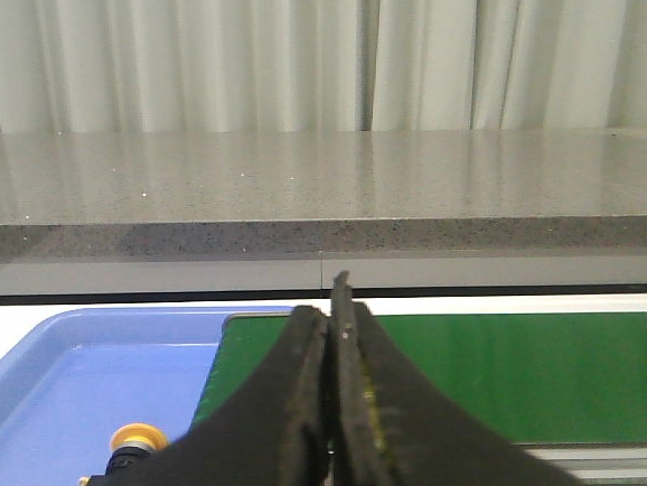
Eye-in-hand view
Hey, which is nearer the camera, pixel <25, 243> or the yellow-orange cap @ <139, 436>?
yellow-orange cap @ <139, 436>
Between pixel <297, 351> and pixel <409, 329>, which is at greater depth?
pixel <409, 329>
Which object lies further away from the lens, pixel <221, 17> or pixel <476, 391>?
pixel <221, 17>
